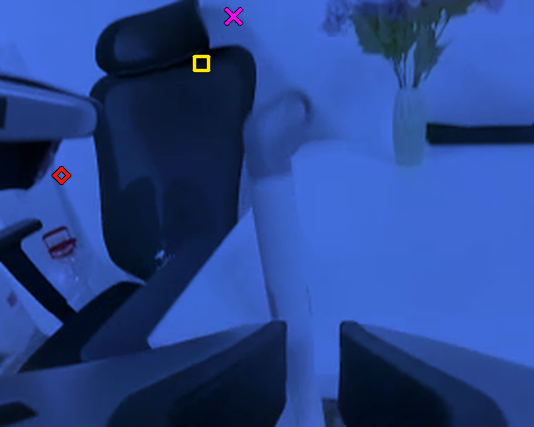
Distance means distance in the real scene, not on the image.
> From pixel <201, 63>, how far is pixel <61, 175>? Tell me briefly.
Approximately 794 millimeters.
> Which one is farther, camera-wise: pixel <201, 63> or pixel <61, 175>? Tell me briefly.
I think pixel <61, 175>.
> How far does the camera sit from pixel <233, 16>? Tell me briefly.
Depth: 586 millimeters.
